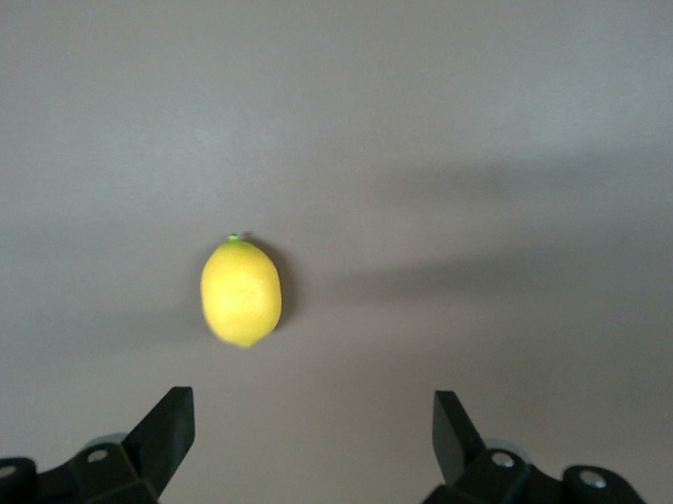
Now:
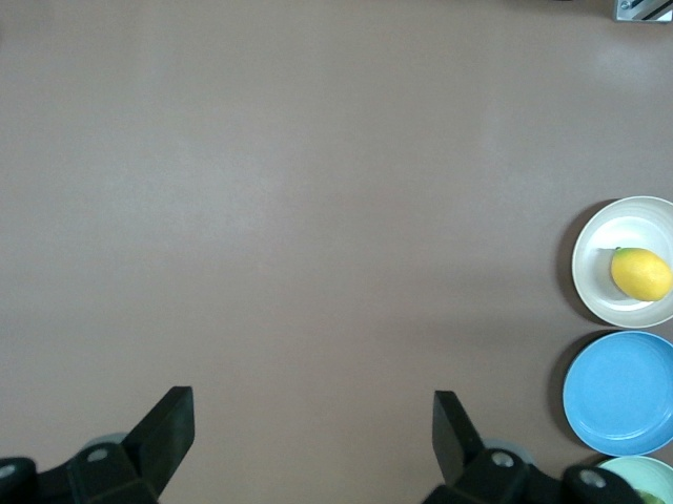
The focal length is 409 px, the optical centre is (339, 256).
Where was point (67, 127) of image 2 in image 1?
out of view
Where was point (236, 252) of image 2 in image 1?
[184, 259]
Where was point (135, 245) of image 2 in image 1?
[28, 267]
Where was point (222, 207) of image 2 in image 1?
[148, 190]
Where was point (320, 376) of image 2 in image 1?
[341, 422]
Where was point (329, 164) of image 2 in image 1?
[312, 92]
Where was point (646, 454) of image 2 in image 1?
out of view
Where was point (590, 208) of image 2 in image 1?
out of view
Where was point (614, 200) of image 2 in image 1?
out of view
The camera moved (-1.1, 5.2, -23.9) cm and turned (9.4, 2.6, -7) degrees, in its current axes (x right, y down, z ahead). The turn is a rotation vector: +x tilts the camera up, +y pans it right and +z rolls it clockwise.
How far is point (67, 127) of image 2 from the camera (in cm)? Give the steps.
In image 1: out of view, so can't triangulate
Estimated depth ~ 59.6 cm
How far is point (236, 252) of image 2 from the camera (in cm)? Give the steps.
In image 1: (184, 259)
Lens distortion: small
Corrected for the turn = (184, 259) rotated by (-9.4, -2.6, 7) degrees = (157, 307)
Disparity in x = 157 - 236 = -79 px
Pixels from centre = 157 - 339 = -182 px
Depth = (focal length * move right - pixels from centre * move ahead) / disparity = (409 * (-1.1) - (-182) * (-23.9)) / (-79) = (-449.9 - 4349.8) / (-79) = -4799.7 / (-79) = 60.8 cm
